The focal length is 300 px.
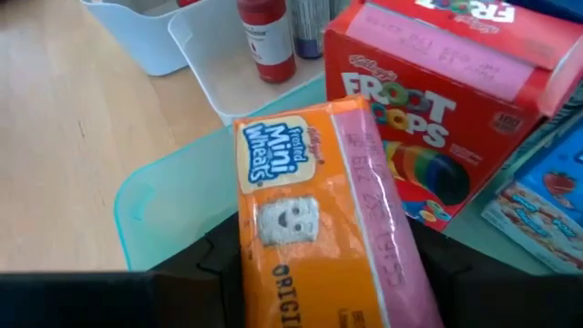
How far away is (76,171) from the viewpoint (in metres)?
0.246

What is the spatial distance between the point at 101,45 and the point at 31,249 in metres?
0.235

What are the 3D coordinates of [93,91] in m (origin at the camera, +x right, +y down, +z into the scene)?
(-0.199, -0.072, 0.297)

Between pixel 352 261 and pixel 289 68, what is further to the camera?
pixel 289 68

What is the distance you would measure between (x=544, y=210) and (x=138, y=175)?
19.8 centimetres

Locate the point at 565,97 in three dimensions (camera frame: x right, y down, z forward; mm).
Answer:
(73, -17, 78)

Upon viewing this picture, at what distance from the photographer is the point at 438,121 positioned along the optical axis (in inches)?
3.99

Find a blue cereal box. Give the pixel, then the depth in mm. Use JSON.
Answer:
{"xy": [537, 200], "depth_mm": 137}

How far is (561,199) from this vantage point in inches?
5.01

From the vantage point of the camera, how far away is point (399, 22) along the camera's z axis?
9.3 centimetres

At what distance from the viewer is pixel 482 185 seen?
11.1 cm

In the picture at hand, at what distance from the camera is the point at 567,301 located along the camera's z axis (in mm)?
37

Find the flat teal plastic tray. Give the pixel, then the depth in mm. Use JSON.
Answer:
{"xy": [156, 197], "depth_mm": 156}

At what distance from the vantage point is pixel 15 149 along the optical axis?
27.0 centimetres

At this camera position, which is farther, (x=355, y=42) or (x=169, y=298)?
(x=355, y=42)

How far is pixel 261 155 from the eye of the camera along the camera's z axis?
77 mm

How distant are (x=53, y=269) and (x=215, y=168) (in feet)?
0.490

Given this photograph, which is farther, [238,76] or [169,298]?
[238,76]

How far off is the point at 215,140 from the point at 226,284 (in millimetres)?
107
